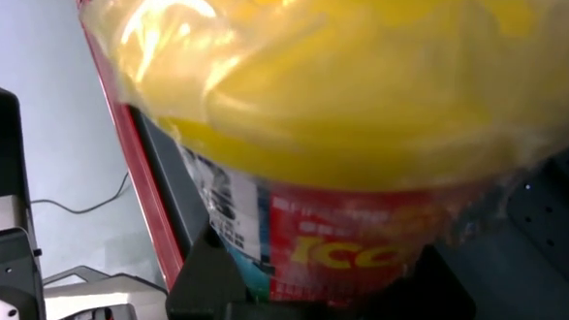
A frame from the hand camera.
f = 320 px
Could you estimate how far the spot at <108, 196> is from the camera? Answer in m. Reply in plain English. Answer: The spot at <108, 196> has a depth from the camera of 1.138 m.
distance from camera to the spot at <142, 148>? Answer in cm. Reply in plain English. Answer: The spot at <142, 148> has a depth from the camera of 28.9 cm.
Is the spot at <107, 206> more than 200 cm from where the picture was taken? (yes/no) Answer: No.
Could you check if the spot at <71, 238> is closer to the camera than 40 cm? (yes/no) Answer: No.
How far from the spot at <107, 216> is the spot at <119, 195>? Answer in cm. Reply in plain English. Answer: Measured point to point, the spot at <119, 195> and the spot at <107, 216> are 8.7 cm apart.
